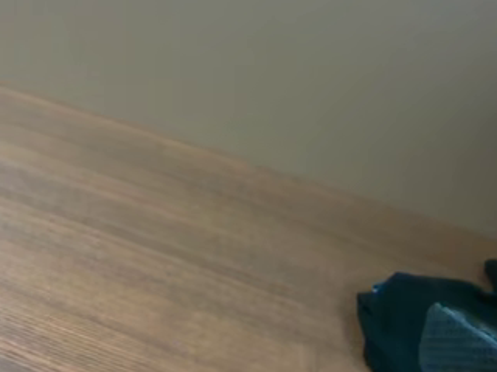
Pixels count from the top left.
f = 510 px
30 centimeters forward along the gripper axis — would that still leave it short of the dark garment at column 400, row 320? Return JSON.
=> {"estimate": false}
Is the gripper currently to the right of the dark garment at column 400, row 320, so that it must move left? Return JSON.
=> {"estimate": false}
